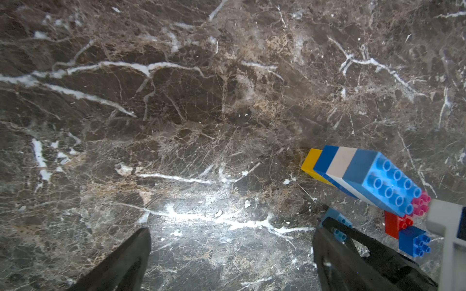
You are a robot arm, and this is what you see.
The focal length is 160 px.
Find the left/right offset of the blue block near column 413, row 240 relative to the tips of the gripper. right by 0.284 meters
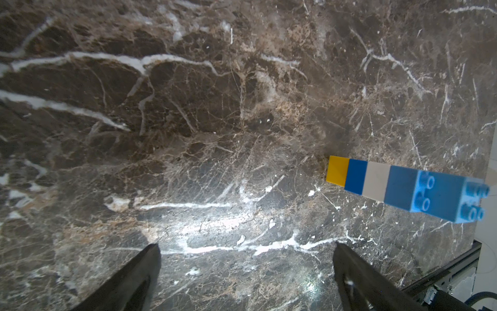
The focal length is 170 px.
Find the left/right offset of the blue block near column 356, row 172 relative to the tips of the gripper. right by 0.111 meters
